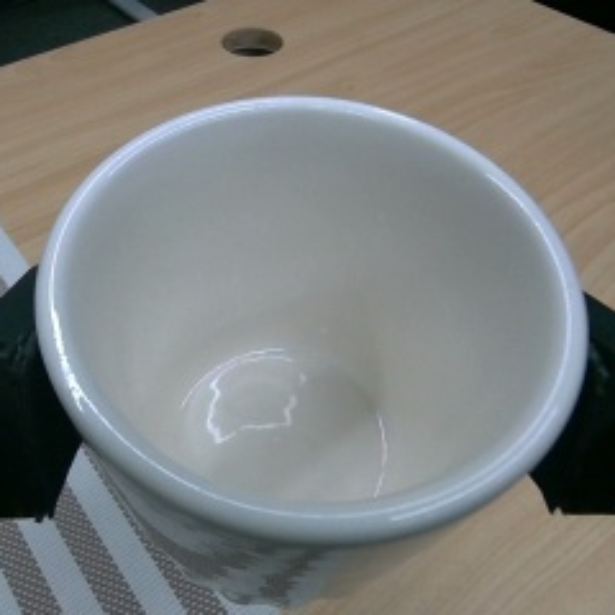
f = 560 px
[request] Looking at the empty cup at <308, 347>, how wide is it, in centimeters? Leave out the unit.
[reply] 7.2
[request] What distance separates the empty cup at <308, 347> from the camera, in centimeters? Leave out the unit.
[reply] 12.9
